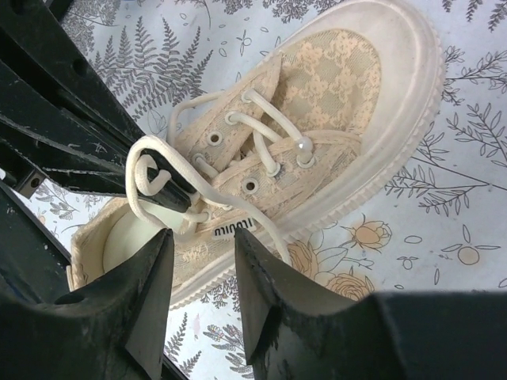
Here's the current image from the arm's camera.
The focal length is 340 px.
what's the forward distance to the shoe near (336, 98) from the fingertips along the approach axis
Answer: 7.7 centimetres ahead.
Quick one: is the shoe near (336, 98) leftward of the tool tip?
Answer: no
